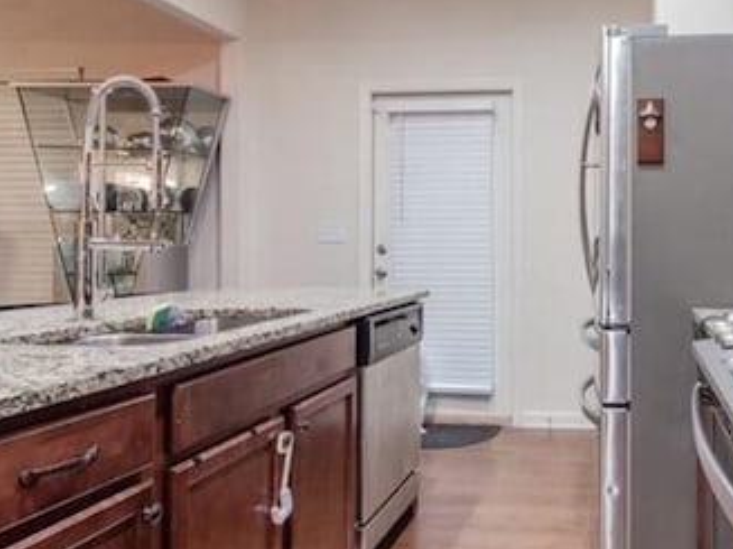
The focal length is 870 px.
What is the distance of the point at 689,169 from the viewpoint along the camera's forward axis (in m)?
2.46

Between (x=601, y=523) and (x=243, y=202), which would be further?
(x=243, y=202)

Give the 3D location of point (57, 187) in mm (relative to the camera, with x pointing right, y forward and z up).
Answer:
(-1815, 5478, 525)

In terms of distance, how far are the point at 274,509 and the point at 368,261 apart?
336 centimetres

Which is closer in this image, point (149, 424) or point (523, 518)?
point (149, 424)

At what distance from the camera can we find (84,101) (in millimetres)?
5357

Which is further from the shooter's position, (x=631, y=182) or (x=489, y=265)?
(x=489, y=265)

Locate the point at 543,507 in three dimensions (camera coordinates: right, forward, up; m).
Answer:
(0.72, 3.51, -0.95)

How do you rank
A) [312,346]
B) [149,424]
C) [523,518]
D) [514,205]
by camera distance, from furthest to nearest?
[514,205] > [523,518] > [312,346] > [149,424]

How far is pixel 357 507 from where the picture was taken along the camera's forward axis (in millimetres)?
2721

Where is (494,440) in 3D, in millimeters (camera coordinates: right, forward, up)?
(706, 4765, -908)

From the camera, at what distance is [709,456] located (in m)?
1.41

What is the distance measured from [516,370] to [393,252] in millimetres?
1034

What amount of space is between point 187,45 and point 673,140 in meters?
3.89

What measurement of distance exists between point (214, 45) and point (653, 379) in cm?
396

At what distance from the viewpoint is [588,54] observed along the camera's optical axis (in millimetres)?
4915

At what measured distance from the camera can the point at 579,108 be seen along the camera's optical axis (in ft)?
16.2

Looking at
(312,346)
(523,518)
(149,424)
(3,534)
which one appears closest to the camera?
(3,534)

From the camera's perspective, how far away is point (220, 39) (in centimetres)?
547

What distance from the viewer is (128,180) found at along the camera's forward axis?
5.27 meters

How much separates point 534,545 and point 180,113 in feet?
10.8

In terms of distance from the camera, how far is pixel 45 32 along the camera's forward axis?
584 cm

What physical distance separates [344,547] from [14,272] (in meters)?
4.06
